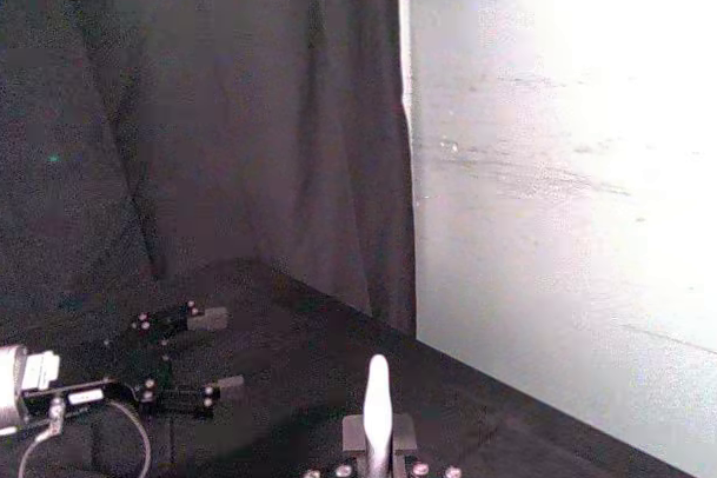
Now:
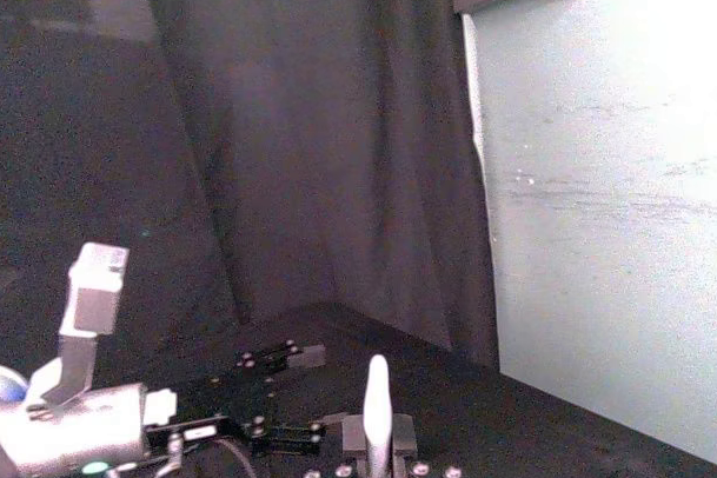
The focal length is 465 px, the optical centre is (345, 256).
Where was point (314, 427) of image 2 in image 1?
[208, 391]
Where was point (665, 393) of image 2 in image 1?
[557, 354]
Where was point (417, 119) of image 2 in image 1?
[347, 74]
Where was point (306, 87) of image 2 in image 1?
[230, 28]
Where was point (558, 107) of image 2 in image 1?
[485, 75]
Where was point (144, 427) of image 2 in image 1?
[21, 392]
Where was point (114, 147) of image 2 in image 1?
[2, 76]
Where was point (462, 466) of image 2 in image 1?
hidden
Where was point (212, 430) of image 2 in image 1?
[99, 394]
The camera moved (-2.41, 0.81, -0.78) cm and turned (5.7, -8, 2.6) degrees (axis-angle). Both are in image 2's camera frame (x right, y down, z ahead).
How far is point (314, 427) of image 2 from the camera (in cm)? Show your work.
Same point in image 1: (208, 391)
Lens distortion: small
Without the rotation = (208, 391) rotated by (-5.7, 8, -2.6) degrees = (280, 443)
Parallax in x = 280 - 314 = -34 px
Pixels from centre = 280 - 345 = -65 px
Depth = (focal length * move right - pixels from centre * move ahead) / parallax = (465 * (-2.41) - (-65) * (-0.78)) / (-34) = (-1120.65 - 50.7) / (-34) = -1171.35 / (-34) = 34.5 cm
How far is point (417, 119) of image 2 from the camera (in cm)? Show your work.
Same point in image 1: (347, 74)
Lens distortion: small
Without the rotation = (347, 74) rotated by (-5.7, 8, -2.6) degrees = (404, 123)
Parallax in x = 404 - 417 = -13 px
Pixels from centre = 404 - 345 = 59 px
Depth = (focal length * move right - pixels from centre * move ahead) / parallax = (465 * (-2.41) - 59 * (-0.78)) / (-13) = (-1120.65 - (-46.02)) / (-13) = -1074.63 / (-13) = 82.7 cm
